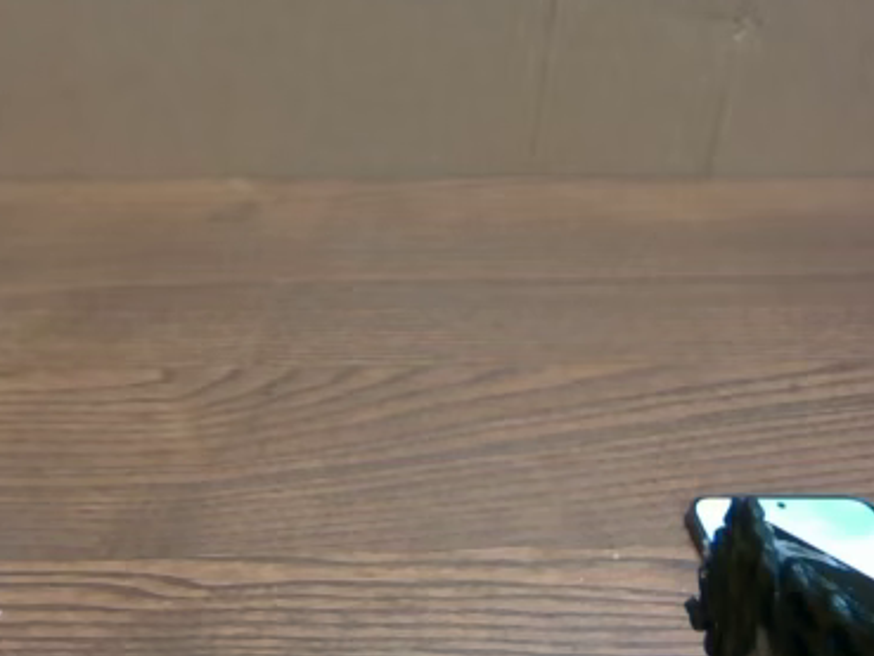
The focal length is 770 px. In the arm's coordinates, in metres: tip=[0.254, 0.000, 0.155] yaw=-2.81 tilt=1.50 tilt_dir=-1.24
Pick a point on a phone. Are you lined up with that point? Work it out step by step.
Phone: pixel (839, 526)
Where the gripper would land, going straight down: below the picture
Error right in the picture ≈ 0.195 m
Error up in the picture ≈ 0.146 m
Picture right, in the arm's axes = (cos(yaw), sin(yaw)) = (cos(-2.81), sin(-2.81)) = (-0.946, -0.326)
Picture up, in the arm's axes = (-sin(yaw), cos(yaw)) = (0.326, -0.946)
Move = error right * picture right + error up * picture up = 0.195 * (-0.946, -0.326) + 0.146 * (0.326, -0.946) = (-0.137, -0.202) m
Target = tip + move = (0.254, 0.000) + (-0.137, -0.202) = (0.117, -0.202) m
Distance to move = sqrt((-0.137)^2 + (-0.202)^2) = 0.244 m
Lined up (within 0.02 m)? 0.244 >= 0.02, so no
